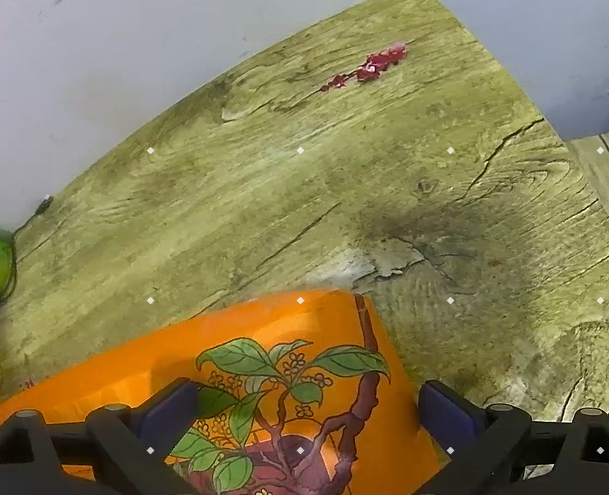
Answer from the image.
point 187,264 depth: 27cm
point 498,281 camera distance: 20cm
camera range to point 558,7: 33cm
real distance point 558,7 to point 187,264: 45cm
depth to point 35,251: 35cm
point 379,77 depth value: 27cm
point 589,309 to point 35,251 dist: 45cm
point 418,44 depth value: 26cm
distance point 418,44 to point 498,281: 18cm
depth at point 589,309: 18cm
